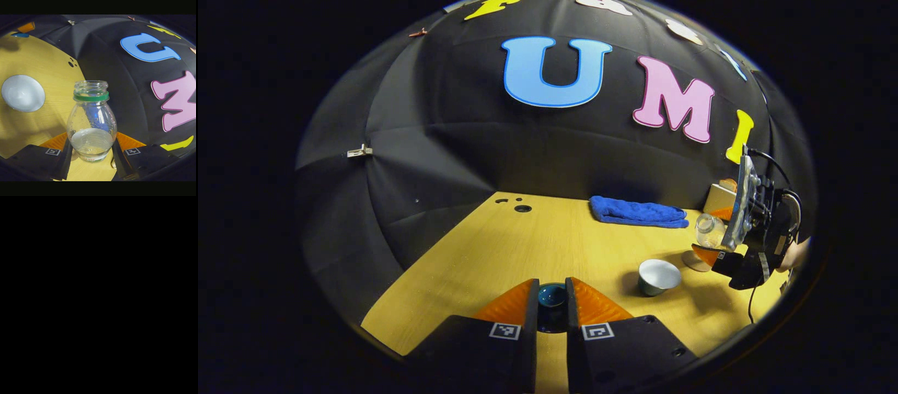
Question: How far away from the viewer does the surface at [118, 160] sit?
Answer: roughly 2.9 inches

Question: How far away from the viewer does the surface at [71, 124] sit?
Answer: roughly 3.6 inches

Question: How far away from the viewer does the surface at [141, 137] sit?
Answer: roughly 18.0 inches

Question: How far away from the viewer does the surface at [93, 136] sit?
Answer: roughly 3.5 inches

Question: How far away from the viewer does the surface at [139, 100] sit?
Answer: roughly 19.3 inches

